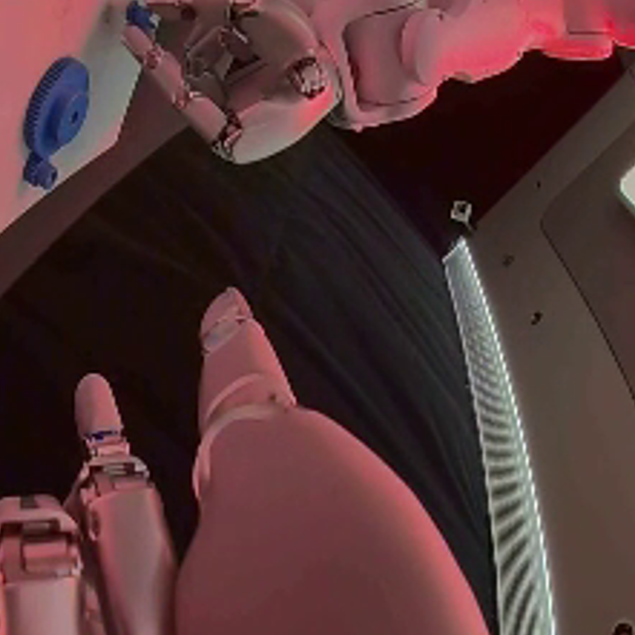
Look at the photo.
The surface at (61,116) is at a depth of 8.6in.
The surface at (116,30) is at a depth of 10.3in.
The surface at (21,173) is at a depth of 9.0in.
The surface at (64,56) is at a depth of 8.4in.
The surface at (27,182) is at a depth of 9.5in.
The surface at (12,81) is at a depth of 6.8in.
